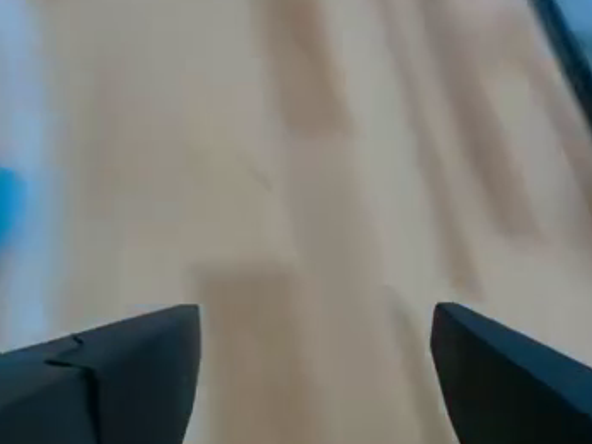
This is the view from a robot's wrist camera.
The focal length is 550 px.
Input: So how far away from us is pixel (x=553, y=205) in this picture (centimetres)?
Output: Close to 29.7 centimetres.
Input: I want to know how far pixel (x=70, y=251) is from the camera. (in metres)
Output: Roughly 0.246 metres.
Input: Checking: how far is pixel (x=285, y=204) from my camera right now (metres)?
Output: That's 0.274 metres.
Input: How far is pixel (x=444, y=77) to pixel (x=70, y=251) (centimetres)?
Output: Looks like 23.0 centimetres.
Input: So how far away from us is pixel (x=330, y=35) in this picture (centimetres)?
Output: Looks like 33.4 centimetres.
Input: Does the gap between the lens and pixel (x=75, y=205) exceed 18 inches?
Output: nope
